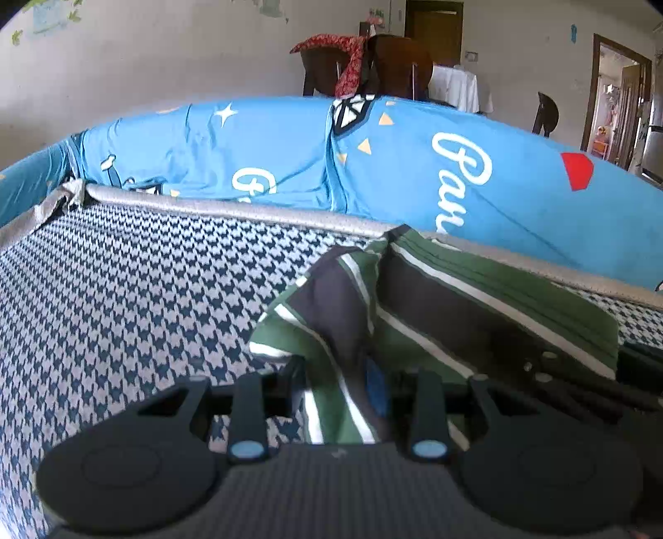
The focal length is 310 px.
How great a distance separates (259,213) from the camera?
42.6 cm

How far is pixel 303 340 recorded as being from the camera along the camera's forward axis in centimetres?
13.3

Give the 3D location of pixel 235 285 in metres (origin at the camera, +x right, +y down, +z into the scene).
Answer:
(-0.108, 0.000, 0.311)

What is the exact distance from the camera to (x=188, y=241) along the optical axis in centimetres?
37.9

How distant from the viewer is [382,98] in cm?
37.9

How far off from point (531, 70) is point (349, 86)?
3057mm

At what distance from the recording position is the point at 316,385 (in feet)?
0.419

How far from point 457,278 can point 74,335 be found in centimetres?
37.0

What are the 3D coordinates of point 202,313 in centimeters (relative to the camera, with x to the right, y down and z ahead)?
(-13.3, 2.7, 28.0)

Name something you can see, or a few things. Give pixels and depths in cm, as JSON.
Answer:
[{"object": "blue printed cushion", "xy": [373, 166], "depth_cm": 38.3}, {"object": "red cloth", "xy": [355, 61], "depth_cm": 118.1}]

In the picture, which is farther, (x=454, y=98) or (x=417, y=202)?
(x=454, y=98)

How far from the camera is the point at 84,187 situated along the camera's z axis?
1.662 feet

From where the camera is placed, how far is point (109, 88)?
2.569 feet

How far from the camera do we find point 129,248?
14.50 inches

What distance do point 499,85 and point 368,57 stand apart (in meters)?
2.843

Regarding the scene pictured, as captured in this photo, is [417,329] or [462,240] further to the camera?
[462,240]

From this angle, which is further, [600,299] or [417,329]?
[600,299]

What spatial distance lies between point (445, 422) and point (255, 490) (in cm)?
4.5
